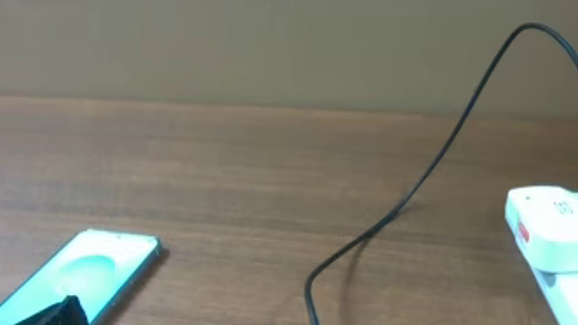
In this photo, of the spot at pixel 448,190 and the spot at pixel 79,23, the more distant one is the spot at pixel 79,23.
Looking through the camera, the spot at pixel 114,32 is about sixty-seven centimetres away.
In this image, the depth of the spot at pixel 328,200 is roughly forty-eight centimetres.
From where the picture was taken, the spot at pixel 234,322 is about thirty-six centimetres away.
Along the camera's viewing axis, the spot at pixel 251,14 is sixty-two centimetres out.
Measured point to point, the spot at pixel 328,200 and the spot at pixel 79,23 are thirty-nine centimetres apart.
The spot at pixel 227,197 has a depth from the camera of fifty centimetres.
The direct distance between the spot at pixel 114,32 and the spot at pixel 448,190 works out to forty-three centimetres.
